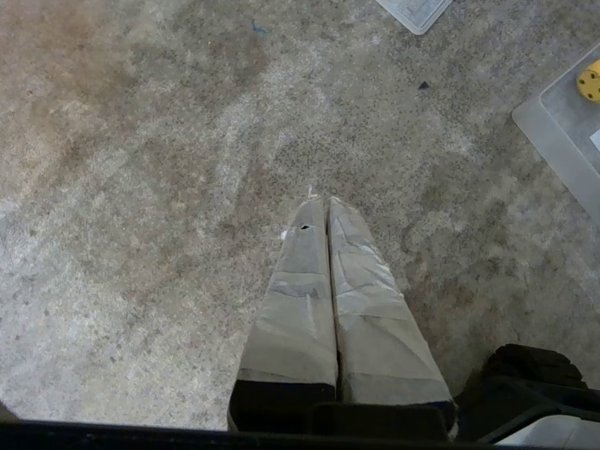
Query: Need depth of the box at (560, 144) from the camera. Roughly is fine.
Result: 52 cm
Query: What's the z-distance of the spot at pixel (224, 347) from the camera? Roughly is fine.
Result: 56 cm
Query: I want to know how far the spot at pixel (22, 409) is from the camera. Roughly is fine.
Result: 54 cm
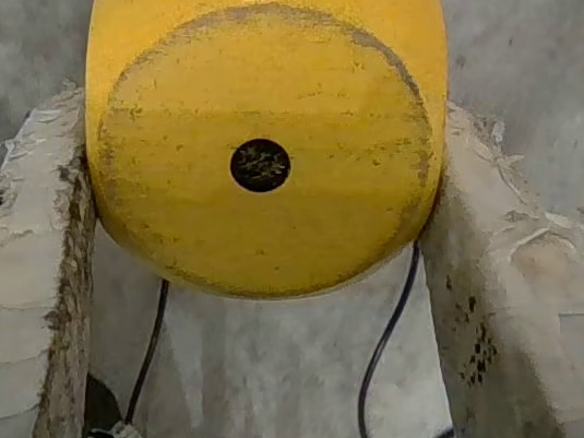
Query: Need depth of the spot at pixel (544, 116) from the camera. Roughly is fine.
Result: 60 cm
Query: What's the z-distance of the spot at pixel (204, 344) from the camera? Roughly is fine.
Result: 61 cm
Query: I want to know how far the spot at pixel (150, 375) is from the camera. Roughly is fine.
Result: 61 cm
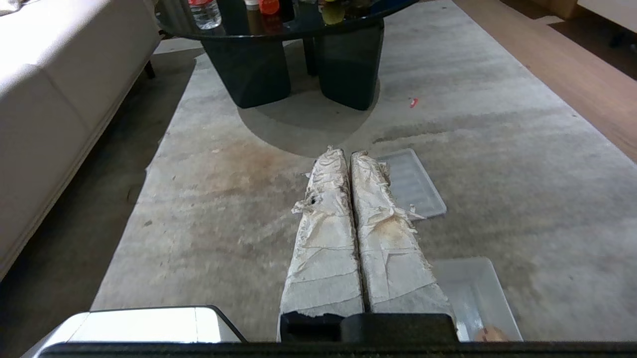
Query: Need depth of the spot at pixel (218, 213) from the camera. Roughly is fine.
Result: 98 cm
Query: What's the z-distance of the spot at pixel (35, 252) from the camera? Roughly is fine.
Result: 95 cm
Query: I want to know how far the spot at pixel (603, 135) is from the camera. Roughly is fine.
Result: 102 cm
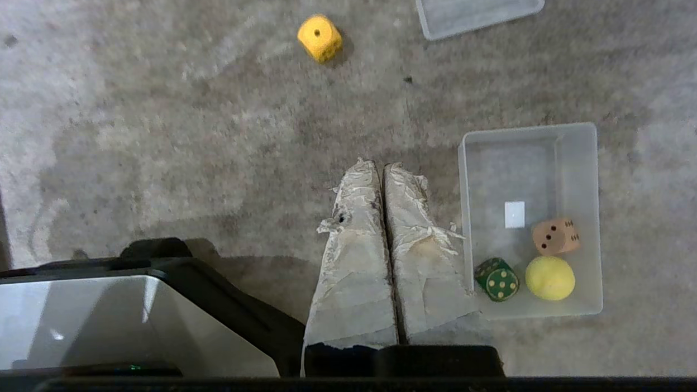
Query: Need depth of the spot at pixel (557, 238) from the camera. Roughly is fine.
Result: 51 cm
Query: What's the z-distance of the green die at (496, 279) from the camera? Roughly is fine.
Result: 52 cm
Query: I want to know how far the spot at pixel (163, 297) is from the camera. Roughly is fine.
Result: 35 cm
